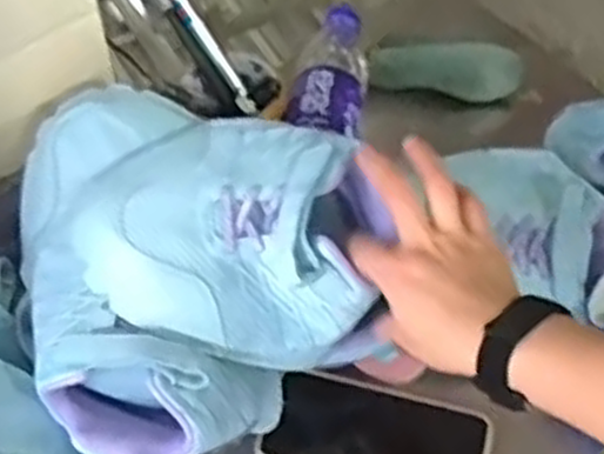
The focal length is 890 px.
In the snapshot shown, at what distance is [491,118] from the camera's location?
2.806 ft

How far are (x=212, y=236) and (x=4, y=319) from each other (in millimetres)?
156

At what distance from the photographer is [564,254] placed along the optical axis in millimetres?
628

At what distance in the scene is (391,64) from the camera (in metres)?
0.826

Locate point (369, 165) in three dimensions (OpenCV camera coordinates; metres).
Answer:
(0.042, -0.036, 0.549)

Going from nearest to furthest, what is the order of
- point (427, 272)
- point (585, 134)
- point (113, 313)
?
point (427, 272) < point (113, 313) < point (585, 134)

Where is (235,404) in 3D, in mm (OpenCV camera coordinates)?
(-42, 112, 551)

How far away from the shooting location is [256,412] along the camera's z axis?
561 millimetres

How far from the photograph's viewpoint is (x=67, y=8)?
65.5 cm

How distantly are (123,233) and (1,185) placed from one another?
0.699ft

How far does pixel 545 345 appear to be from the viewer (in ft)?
1.439

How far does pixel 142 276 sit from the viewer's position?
546 millimetres

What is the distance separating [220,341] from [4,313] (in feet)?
0.500

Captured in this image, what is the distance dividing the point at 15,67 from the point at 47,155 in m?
0.081

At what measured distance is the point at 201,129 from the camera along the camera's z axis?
2.027ft

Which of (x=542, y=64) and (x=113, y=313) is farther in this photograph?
(x=542, y=64)

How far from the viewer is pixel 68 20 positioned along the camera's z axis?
26.07 inches

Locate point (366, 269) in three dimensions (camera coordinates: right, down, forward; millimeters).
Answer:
(38, 26, 527)

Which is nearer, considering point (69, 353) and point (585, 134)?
point (69, 353)

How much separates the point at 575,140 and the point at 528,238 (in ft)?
0.493

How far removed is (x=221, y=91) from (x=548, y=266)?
0.311 metres

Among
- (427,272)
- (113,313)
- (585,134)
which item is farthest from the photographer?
(585,134)
